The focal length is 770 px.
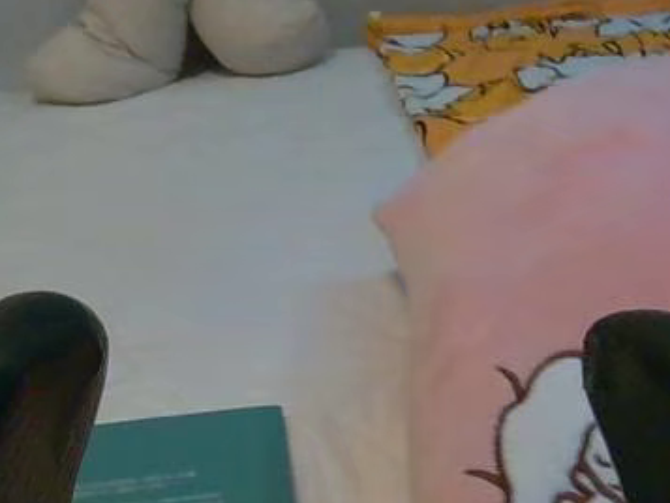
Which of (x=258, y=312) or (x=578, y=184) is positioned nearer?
(x=578, y=184)

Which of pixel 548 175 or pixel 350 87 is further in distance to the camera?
pixel 350 87

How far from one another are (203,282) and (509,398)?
0.380m

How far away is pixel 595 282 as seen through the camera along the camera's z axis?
0.268 metres

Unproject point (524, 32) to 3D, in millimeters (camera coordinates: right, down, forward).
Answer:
(281, -325, 1154)

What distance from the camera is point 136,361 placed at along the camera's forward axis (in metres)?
0.497

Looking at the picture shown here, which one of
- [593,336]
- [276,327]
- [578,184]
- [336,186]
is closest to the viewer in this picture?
[593,336]

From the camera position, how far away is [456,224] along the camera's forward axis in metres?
0.345

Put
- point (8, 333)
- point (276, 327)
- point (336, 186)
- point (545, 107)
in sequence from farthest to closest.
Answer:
point (336, 186)
point (276, 327)
point (545, 107)
point (8, 333)

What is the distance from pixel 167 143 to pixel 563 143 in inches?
25.22

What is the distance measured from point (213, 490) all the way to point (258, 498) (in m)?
0.024

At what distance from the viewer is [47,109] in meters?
1.126

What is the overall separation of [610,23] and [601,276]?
996mm

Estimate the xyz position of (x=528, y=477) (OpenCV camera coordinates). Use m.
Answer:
(0.056, 0.065, 0.222)

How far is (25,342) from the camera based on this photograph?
82 mm

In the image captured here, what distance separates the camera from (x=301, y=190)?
0.741m

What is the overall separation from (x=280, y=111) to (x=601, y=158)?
2.286 feet

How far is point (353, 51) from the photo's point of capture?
4.059 feet

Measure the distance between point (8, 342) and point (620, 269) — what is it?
22.8 cm

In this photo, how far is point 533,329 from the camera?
265 mm

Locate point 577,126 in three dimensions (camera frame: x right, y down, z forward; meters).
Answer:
(0.110, -0.057, 0.355)

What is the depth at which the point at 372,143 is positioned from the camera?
0.840 m

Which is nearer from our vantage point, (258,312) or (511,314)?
(511,314)
